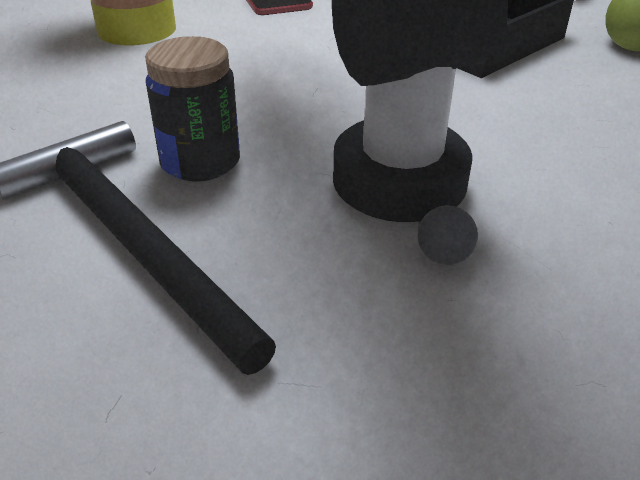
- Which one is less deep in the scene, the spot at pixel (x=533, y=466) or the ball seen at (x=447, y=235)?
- the spot at pixel (x=533, y=466)
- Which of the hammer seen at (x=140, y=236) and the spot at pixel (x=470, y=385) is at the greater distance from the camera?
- the hammer seen at (x=140, y=236)
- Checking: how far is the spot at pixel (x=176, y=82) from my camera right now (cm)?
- 47.2 centimetres
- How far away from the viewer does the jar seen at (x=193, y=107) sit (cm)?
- 48.2 centimetres
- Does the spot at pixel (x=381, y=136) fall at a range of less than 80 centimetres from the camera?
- yes
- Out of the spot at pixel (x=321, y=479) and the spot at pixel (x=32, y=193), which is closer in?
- the spot at pixel (x=321, y=479)
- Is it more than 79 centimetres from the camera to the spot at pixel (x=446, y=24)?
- no
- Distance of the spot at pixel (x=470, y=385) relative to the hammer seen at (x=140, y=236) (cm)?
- 22.8 centimetres
